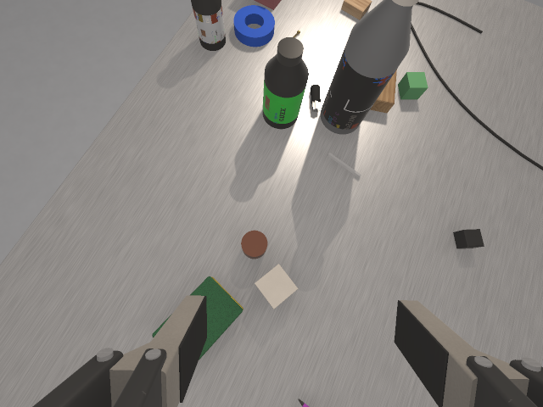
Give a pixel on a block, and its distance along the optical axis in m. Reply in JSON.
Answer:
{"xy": [276, 286], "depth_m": 0.339}

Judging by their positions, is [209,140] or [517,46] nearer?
[209,140]

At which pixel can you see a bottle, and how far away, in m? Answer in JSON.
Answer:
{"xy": [367, 64], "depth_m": 0.307}

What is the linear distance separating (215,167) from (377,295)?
288 mm

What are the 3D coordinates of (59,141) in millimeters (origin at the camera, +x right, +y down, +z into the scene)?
(-1057, -311, 1411)

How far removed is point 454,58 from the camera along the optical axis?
499 mm

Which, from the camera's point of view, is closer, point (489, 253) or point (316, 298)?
point (316, 298)

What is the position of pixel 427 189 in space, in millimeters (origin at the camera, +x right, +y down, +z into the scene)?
(235, -21, 426)

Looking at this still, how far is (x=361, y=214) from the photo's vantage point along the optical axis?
40.9 centimetres

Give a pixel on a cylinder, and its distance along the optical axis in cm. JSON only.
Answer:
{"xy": [254, 244], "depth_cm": 35.6}

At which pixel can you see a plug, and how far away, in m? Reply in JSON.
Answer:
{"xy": [316, 97], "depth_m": 0.443}

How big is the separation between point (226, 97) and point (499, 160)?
0.445 metres

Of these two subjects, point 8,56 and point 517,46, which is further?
point 8,56

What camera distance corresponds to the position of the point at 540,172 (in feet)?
1.464

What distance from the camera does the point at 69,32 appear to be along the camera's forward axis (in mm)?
1591

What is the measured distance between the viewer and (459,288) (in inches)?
15.30

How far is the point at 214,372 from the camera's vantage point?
0.343 meters

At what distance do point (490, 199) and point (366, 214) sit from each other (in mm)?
196

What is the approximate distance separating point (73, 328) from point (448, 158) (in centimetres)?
57.5

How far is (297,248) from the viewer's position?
39.0cm

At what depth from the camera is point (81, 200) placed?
15.37 inches
